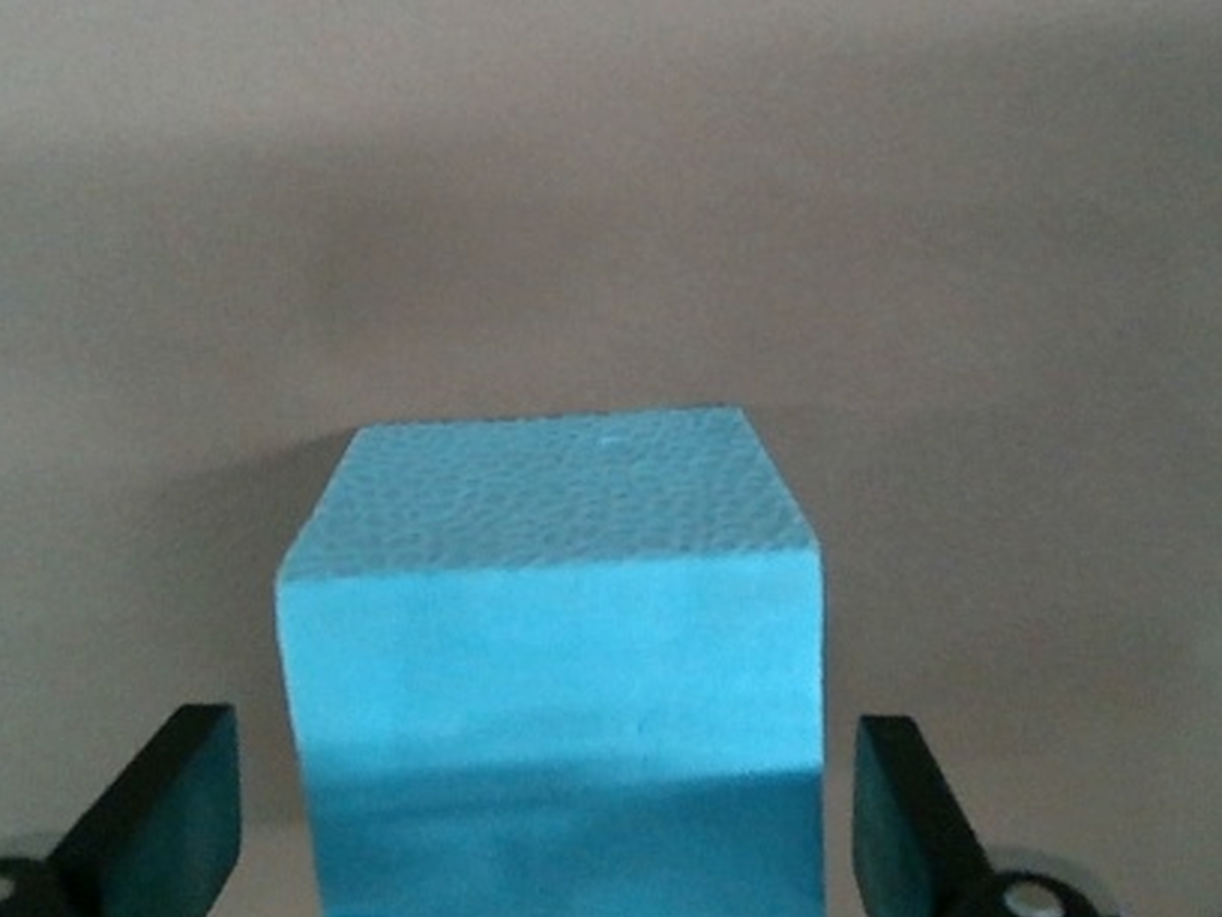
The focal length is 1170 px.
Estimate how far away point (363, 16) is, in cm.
15.3
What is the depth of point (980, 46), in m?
0.159
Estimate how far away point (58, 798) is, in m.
0.199
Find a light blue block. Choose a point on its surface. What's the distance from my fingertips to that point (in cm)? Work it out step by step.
Where the fingertips would meet: at (547, 781), depth: about 16.4 cm
Light blue block: at (555, 621), depth: about 12.1 cm
Forward = object depth - fingertip depth = 12.1 - 16.4 = -4.3 cm
Right of the fingertips: about 0.4 cm
Down from the fingertips: about -3.3 cm
Distance = sqrt(forward^2 + right^2 + down^2) = sqrt((-4.3)^2 + 0.4^2 + (-3.3)^2) = 5.4 cm
